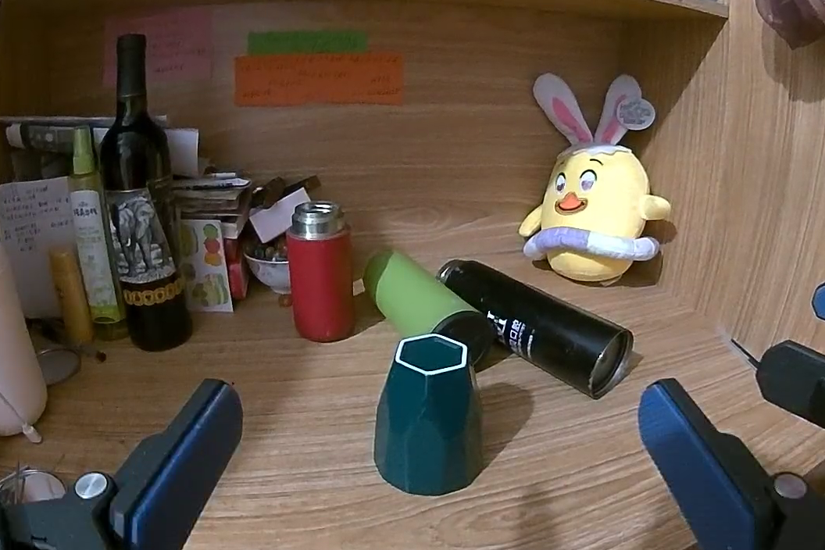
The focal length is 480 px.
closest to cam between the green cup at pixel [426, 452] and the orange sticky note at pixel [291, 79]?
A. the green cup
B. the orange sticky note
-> A.
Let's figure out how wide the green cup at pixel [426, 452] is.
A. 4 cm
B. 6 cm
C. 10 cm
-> B.
